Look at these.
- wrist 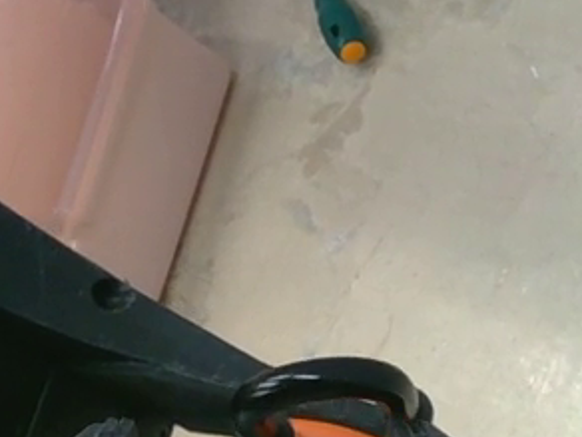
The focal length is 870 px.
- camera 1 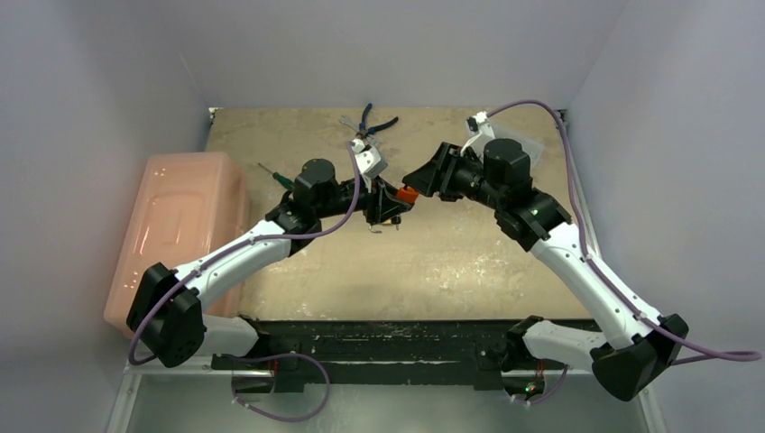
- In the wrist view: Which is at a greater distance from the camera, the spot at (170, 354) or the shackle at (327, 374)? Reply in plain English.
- Probably the spot at (170, 354).
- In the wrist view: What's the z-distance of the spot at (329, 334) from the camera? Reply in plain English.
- Somewhere near 54.6cm.
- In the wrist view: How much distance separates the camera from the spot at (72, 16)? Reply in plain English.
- Close to 56.5cm.
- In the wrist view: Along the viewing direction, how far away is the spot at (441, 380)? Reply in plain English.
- 48.3cm.
